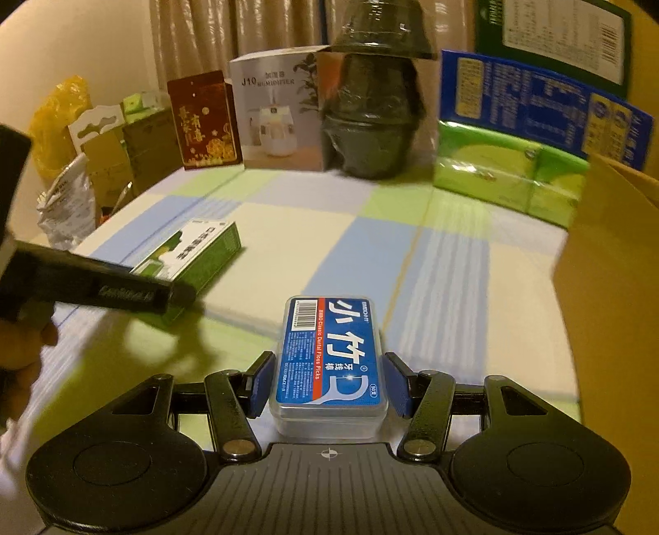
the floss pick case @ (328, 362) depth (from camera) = 123mm
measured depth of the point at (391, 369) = 113mm
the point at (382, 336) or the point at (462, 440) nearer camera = The point at (462, 440)
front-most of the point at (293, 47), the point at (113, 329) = The point at (113, 329)
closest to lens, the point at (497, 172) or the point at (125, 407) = The point at (125, 407)
